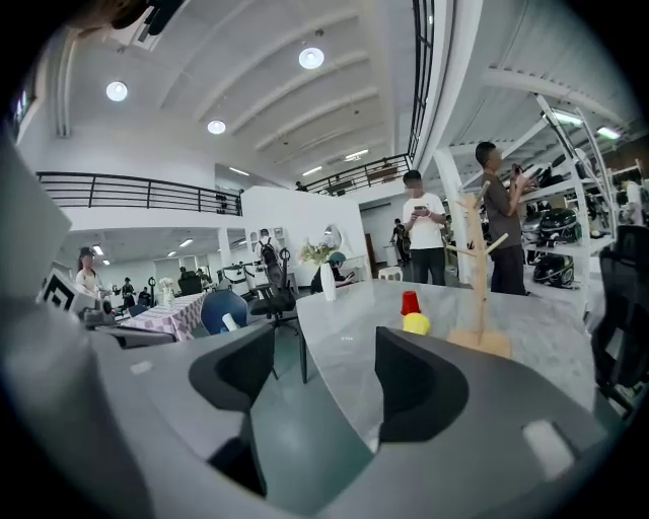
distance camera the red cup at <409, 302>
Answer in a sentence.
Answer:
I'd estimate 0.48 m.
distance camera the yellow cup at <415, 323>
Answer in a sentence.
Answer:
I'd estimate 0.33 m.
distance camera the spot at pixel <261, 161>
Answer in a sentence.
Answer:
I'd estimate 6.26 m.
